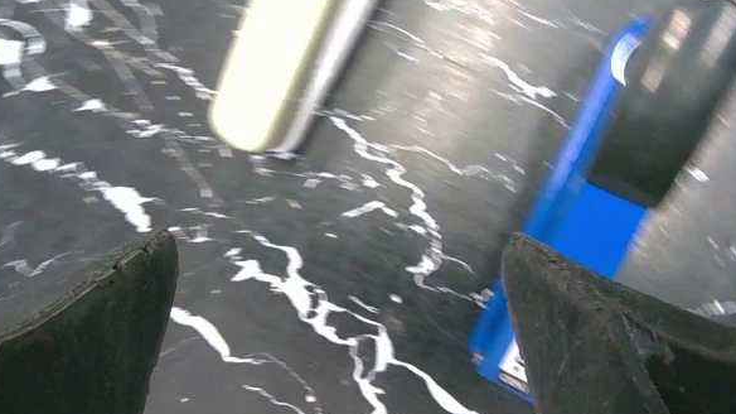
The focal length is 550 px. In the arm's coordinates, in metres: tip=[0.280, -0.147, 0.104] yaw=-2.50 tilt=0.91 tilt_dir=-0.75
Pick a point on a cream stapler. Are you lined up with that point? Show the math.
Cream stapler: pixel (295, 13)
Spot straight below the gripper: (388, 219)
Offset right in the image ~ -0.027 m
Offset up in the image ~ 0.078 m
Image right, in the arm's axes = (cos(yaw), sin(yaw)) = (cos(-2.50), sin(-2.50)) = (-0.801, -0.598)
Image up, in the arm's axes = (-sin(yaw), cos(yaw)) = (0.598, -0.801)
Move = offset right * image right + offset up * image up = -0.027 * (-0.801, -0.598) + 0.078 * (0.598, -0.801) = (0.068, -0.046) m
Target = tip + move = (0.280, -0.147) + (0.068, -0.046) = (0.348, -0.193) m
Length of the move = sqrt(0.068**2 + (-0.046)**2) = 0.082 m
Lined up (within 0.02 m)? 0.082 >= 0.02, so no
